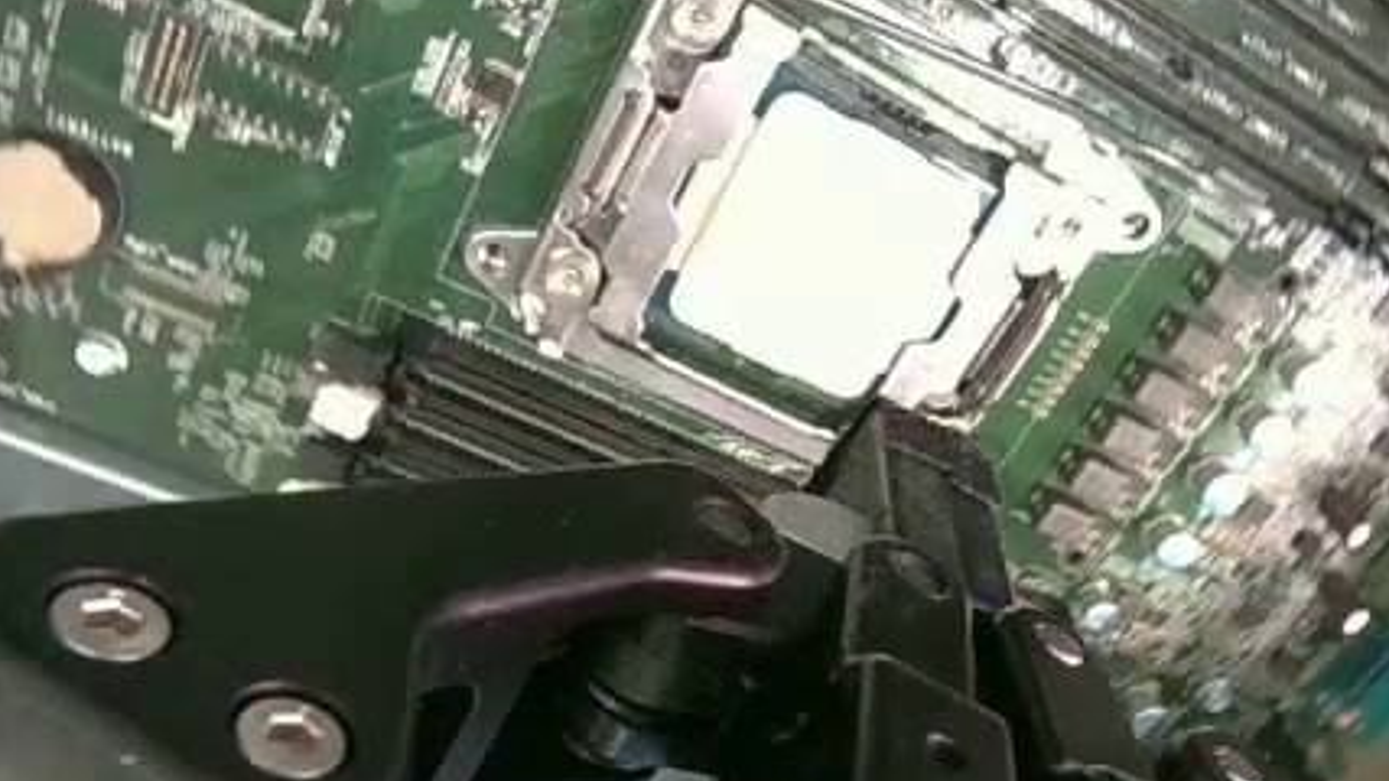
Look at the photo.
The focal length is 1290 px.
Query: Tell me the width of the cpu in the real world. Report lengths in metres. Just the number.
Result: 0.043
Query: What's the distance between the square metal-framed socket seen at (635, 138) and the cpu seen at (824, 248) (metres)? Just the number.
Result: 0.035
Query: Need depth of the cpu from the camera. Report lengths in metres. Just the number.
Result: 0.213
